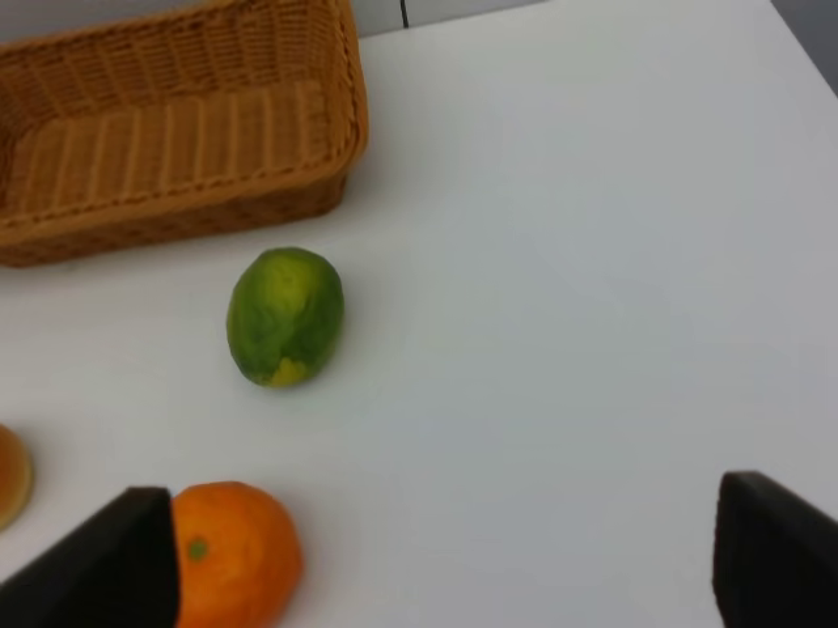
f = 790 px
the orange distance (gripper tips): 25.3 centimetres
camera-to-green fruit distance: 41.8 centimetres
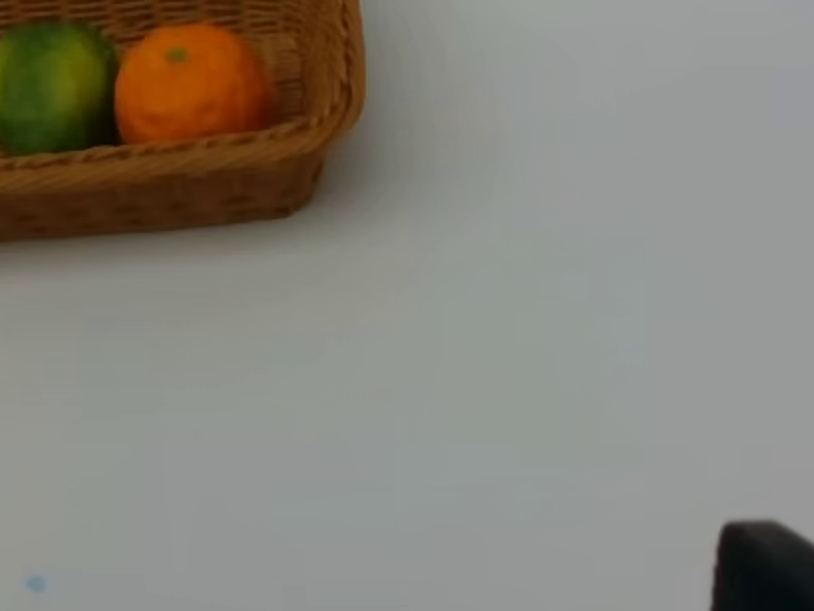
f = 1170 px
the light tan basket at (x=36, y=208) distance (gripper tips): 43.4 centimetres
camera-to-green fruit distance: 53.9 centimetres
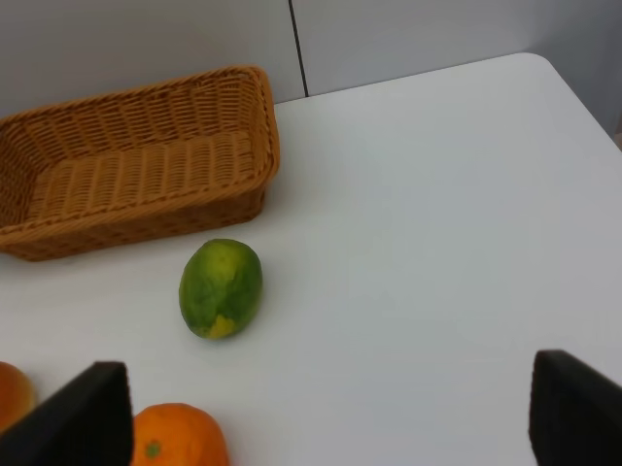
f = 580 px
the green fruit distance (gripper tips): 32.4 centimetres
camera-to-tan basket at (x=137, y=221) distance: 52.1 centimetres
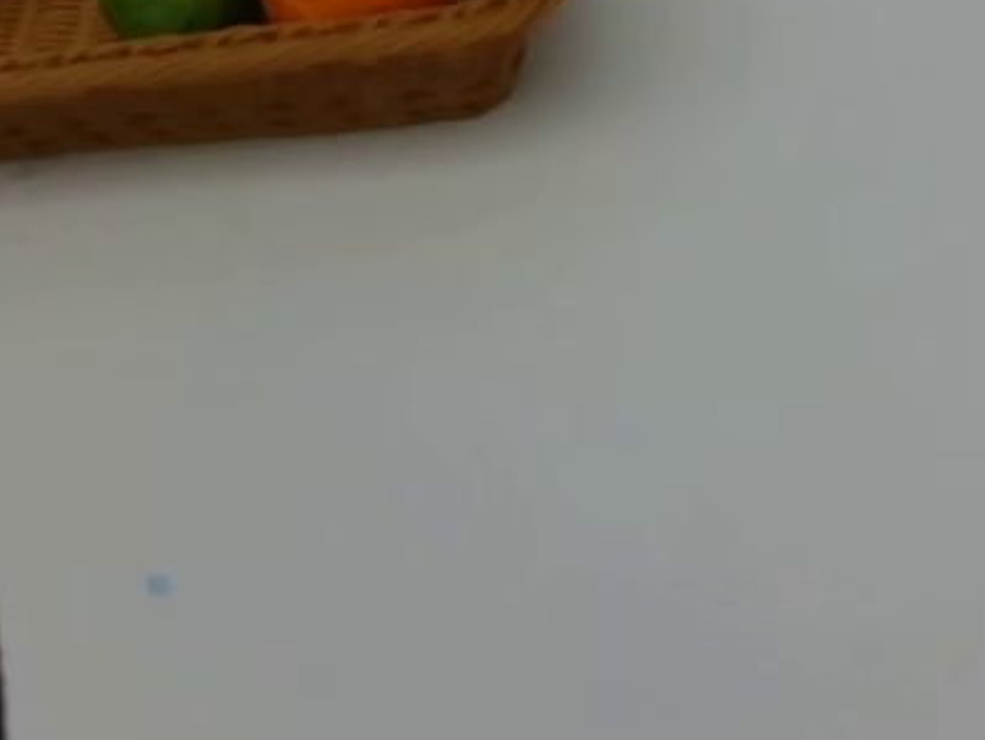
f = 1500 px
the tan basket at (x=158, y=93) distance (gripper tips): 42.7 centimetres
